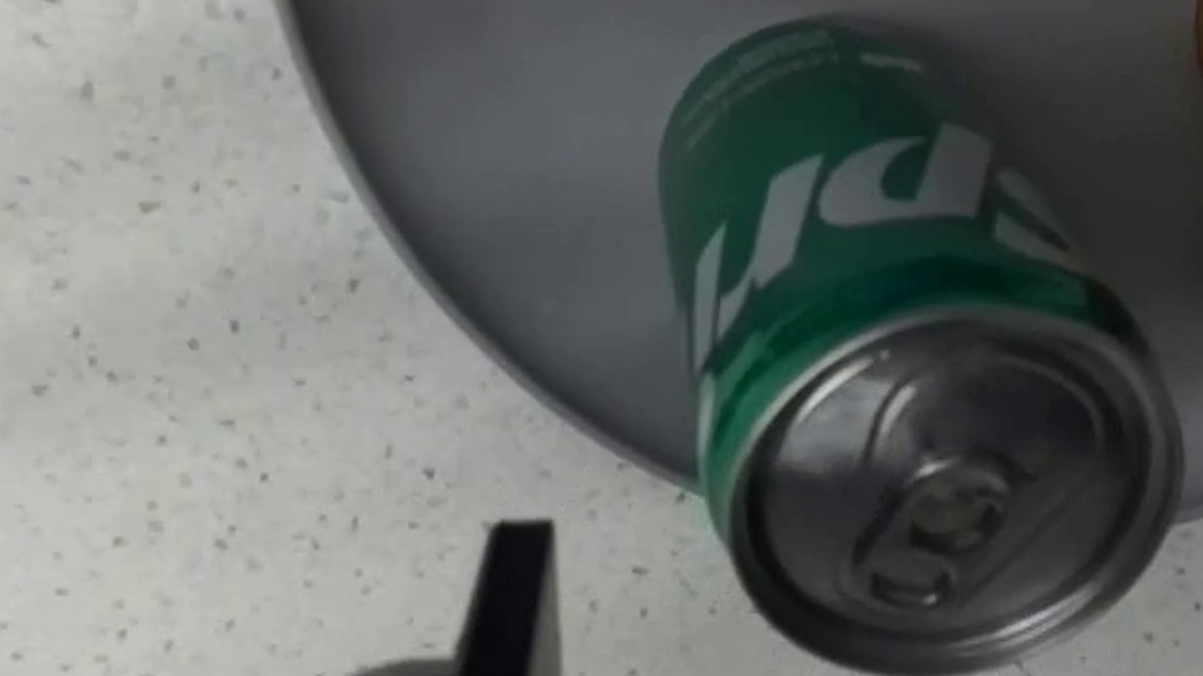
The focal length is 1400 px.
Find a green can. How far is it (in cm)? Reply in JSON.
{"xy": [935, 458], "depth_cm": 15.4}
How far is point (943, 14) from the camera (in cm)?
24.0
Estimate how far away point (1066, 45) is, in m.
0.244
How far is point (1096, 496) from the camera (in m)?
0.160
